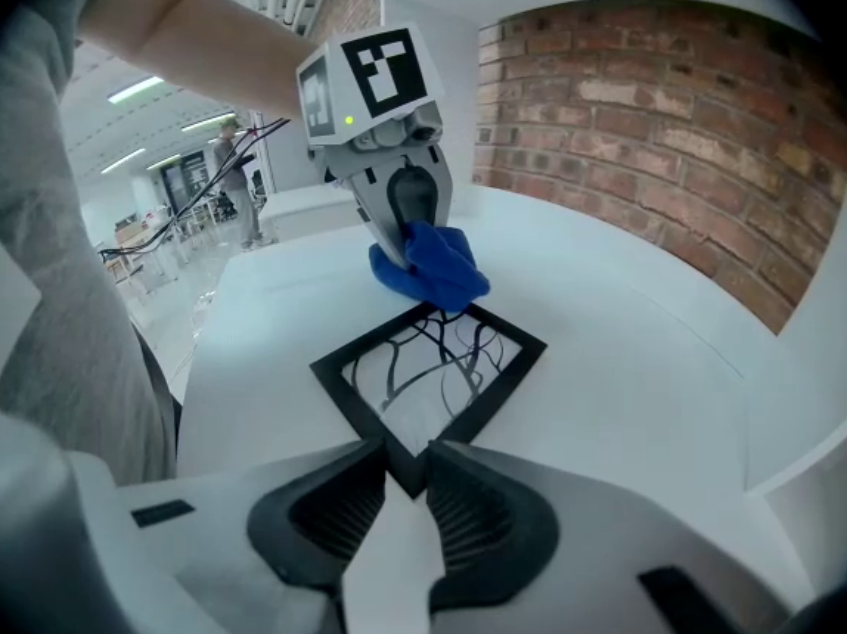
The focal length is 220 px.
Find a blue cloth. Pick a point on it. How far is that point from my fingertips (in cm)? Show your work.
Where the fingertips would meet: at (397, 434), depth ≈ 10.7 cm
Blue cloth: at (444, 274), depth ≈ 16.9 cm
Ahead = object depth − fingertip depth = 16.9 − 10.7 = 6.2 cm
Right of the fingertips ≈ 3.3 cm
Down from the fingertips ≈ -9.6 cm
Total distance = √(ahead² + right² + down²) = √(6.2² + 3.3² + (-9.6)²) = 11.9 cm
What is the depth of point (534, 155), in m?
0.397
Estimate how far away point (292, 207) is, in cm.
84.3
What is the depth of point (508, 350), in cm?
16.9
